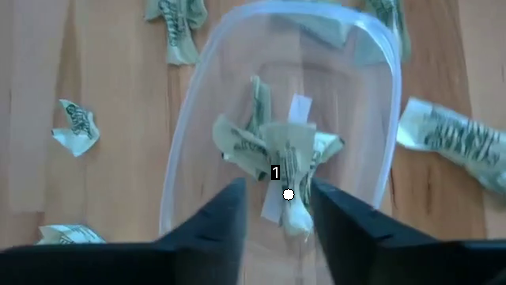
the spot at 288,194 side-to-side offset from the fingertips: right by 0.9 cm
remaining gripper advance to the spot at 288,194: 3.5 cm
